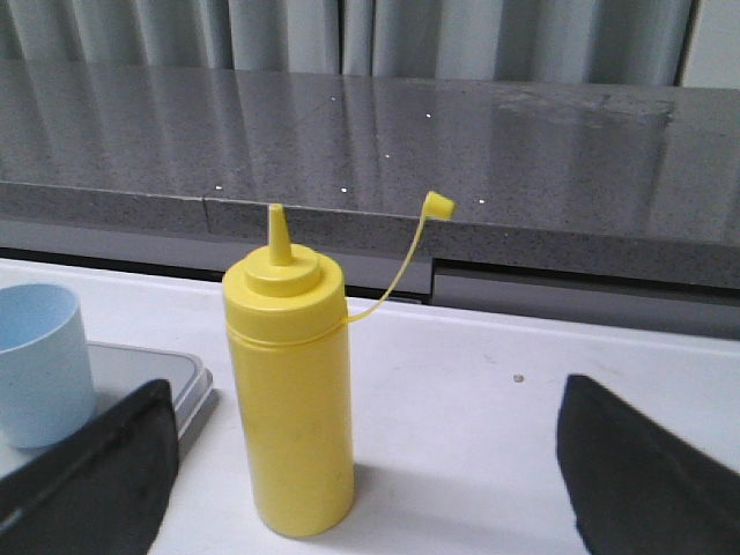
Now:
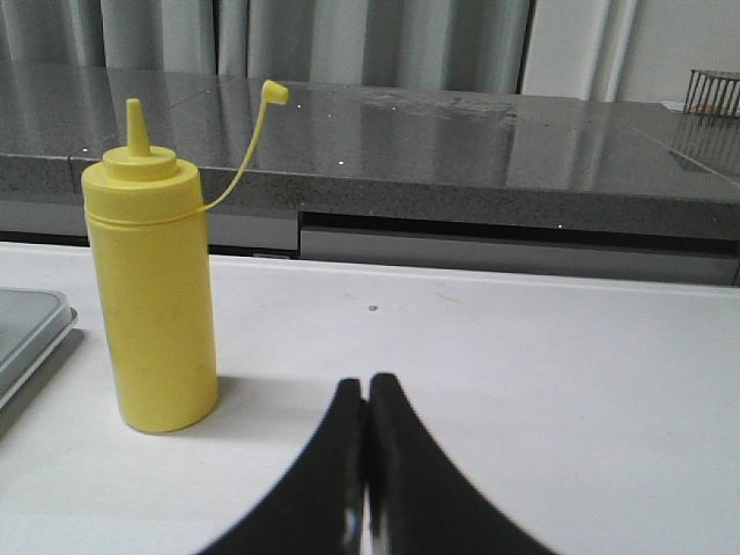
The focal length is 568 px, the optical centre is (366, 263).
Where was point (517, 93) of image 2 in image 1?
[678, 82]
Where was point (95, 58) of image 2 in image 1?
[224, 57]
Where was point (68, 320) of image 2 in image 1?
[205, 388]
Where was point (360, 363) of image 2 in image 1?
[508, 456]
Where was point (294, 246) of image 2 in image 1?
[426, 291]
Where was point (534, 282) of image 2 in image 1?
[713, 349]
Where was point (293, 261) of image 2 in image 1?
[424, 308]
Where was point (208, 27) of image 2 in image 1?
[334, 25]
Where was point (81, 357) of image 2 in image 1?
[217, 427]
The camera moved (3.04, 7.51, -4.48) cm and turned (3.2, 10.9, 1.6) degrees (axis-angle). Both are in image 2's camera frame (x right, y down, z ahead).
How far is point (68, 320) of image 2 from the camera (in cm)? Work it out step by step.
Match in image 1: (205, 388)
Lens distortion: small
Corrected for the turn = (205, 388) rotated by (-3.2, -10.9, -1.6) degrees = (81, 439)
Shift in y = 439 - 320 = 119 px
Pixels from centre = 439 - 263 = 176 px
Depth = (focal length * move down - pixels from centre * move ahead) / shift = (568 * 7.51 - 176 * (-4.48)) / 119 = (4265.68 - (-788.48)) / 119 = 5054.16 / 119 = 42.5 cm
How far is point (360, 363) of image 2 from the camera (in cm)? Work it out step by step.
Match in image 1: (508, 456)
Lens distortion: small
Corrected for the turn = (508, 456) rotated by (-3.2, -10.9, -1.6) degrees = (404, 483)
Shift in y = 483 - 363 = 120 px
Pixels from centre = 483 - 263 = 220 px
Depth = (focal length * move down - pixels from centre * move ahead) / shift = (568 * 7.51 - 220 * (-4.48)) / 120 = (4265.68 - (-985.6)) / 120 = 5251.28 / 120 = 43.8 cm
